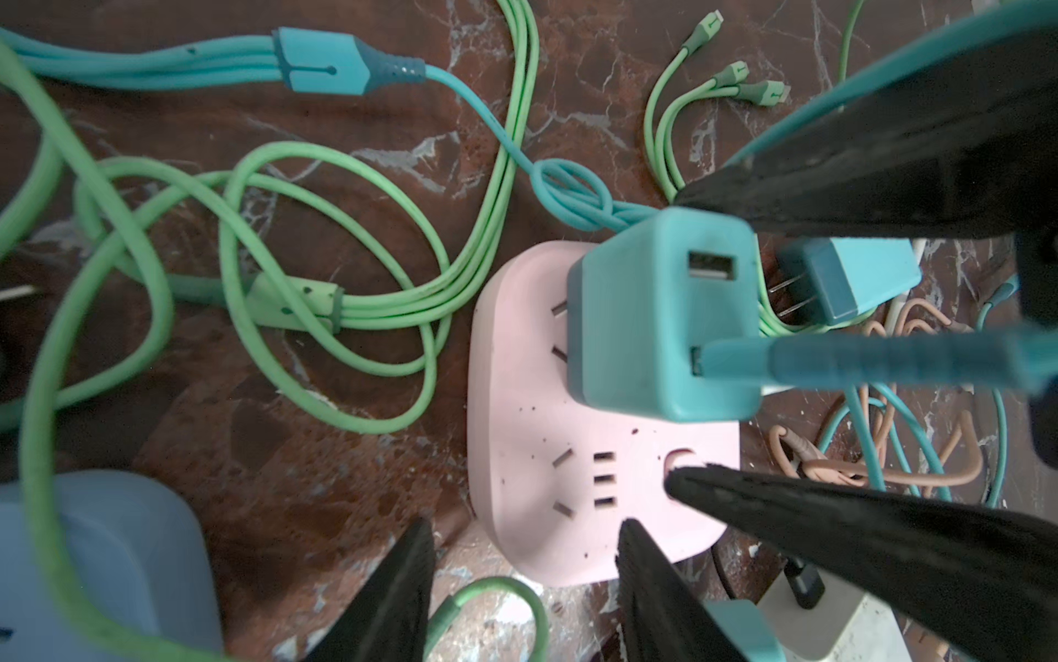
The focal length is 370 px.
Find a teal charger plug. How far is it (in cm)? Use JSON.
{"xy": [663, 291], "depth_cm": 7.2}
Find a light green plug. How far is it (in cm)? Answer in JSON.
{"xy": [766, 92], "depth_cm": 19.9}
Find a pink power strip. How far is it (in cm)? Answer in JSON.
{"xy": [567, 465], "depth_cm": 11.0}
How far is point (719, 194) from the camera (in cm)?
8.0
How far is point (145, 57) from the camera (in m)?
0.096
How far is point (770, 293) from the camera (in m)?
0.197
